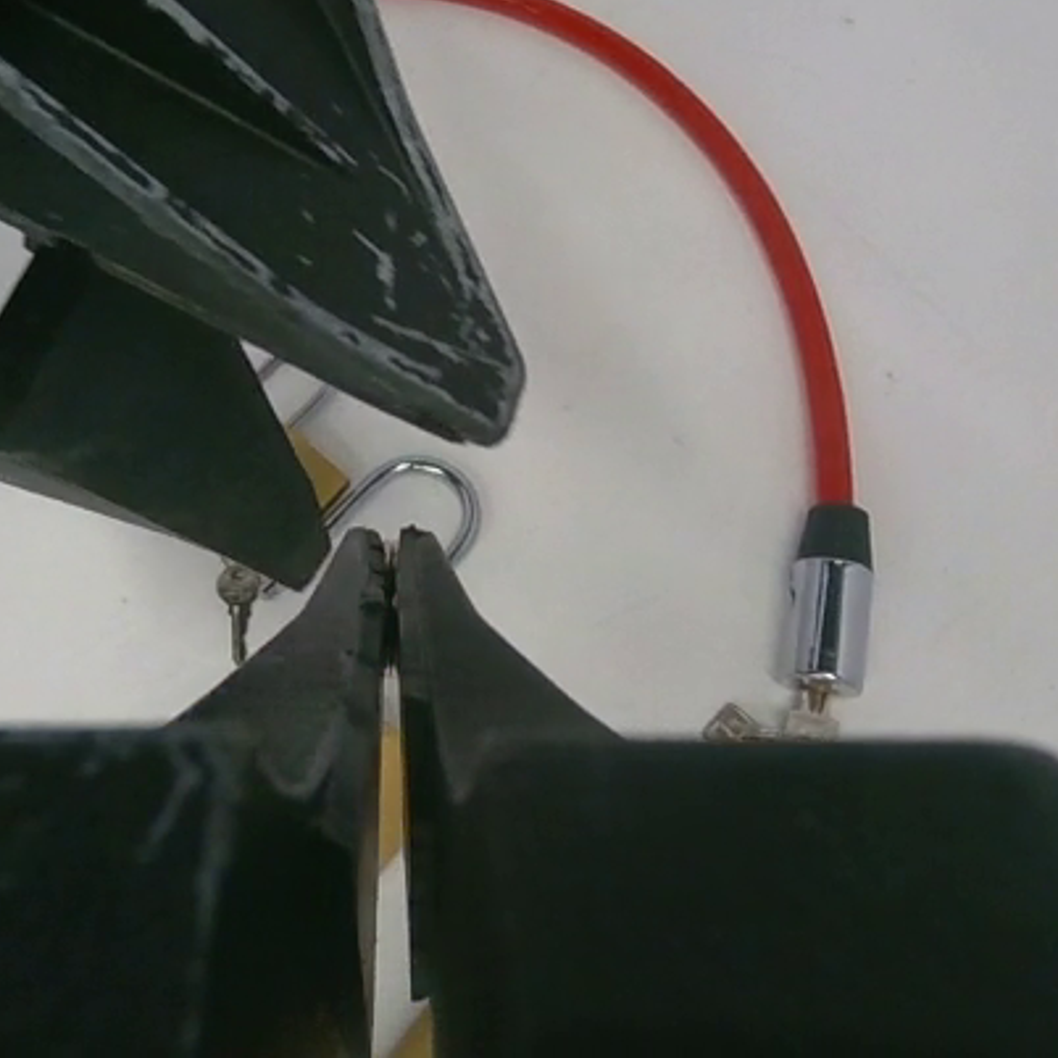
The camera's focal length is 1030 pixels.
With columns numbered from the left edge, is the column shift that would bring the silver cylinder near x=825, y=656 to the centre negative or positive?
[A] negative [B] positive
[A] negative
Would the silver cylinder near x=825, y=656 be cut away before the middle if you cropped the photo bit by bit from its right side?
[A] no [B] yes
[B] yes
